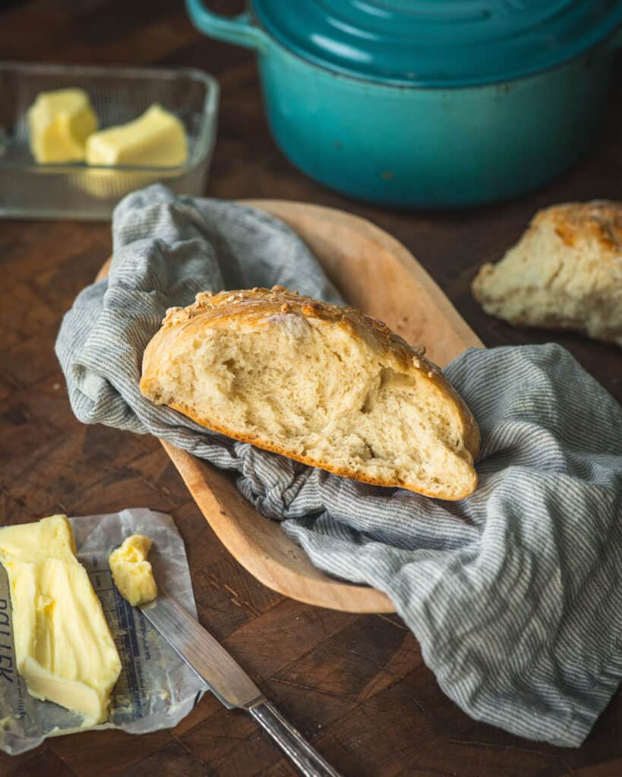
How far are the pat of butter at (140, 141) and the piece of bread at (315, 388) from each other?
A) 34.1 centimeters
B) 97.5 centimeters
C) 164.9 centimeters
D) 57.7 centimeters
A
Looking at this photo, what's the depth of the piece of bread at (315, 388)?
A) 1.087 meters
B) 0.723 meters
B
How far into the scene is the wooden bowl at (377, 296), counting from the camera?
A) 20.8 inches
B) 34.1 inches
B
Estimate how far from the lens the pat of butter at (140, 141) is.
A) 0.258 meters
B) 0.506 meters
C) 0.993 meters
C
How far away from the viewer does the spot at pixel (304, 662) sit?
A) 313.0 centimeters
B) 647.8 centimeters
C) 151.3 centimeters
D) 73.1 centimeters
D
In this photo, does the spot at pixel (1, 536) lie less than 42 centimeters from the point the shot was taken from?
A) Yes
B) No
B
